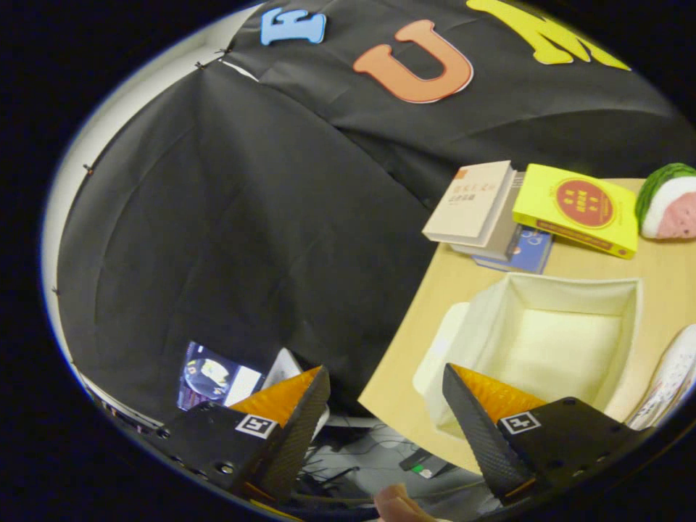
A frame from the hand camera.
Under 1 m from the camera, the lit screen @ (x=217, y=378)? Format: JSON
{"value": true}

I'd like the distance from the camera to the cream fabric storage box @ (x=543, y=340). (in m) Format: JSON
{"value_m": 0.272}

